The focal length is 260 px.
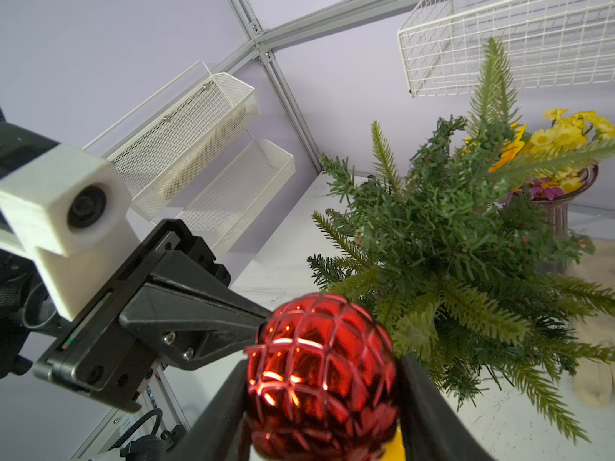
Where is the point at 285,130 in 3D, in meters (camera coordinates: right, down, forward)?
(-0.067, -0.292, 0.813)

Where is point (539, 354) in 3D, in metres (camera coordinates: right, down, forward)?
(0.181, 0.090, 0.190)

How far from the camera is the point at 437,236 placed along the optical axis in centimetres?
17.6

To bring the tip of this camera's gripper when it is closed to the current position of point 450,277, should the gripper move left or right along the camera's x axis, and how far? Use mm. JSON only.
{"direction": "right", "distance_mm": 98}

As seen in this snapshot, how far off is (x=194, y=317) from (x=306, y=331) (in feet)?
0.277

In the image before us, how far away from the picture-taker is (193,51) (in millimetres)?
600

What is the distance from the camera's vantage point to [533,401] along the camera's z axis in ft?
0.599

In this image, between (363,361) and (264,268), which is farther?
(264,268)

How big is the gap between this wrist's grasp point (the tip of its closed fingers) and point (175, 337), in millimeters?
107

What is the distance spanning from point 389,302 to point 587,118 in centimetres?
32.0

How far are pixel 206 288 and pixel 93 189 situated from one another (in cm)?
7.0

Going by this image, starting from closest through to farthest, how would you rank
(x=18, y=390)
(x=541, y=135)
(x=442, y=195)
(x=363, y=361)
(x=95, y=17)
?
(x=363, y=361), (x=442, y=195), (x=541, y=135), (x=95, y=17), (x=18, y=390)

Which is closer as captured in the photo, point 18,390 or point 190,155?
point 190,155

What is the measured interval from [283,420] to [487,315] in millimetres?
117

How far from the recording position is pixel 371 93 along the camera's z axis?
593 mm

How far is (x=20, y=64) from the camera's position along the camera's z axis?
1.476 ft

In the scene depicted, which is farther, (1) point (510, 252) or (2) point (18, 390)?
(2) point (18, 390)

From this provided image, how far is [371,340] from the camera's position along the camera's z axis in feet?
0.284

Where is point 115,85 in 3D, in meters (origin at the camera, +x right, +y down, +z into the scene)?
(-0.374, -0.266, 0.529)

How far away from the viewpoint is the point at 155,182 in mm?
470

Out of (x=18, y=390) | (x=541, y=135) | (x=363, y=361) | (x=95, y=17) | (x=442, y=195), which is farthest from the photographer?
(x=18, y=390)

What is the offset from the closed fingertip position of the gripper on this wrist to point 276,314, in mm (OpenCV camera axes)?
(-18, -20, 1)

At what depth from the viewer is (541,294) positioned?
18.7cm

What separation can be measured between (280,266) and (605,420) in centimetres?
61.9

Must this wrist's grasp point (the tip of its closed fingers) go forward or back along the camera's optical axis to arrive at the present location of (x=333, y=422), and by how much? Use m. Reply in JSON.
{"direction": "back", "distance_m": 0.019}

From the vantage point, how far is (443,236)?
17.0cm

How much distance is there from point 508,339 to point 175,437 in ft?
2.153
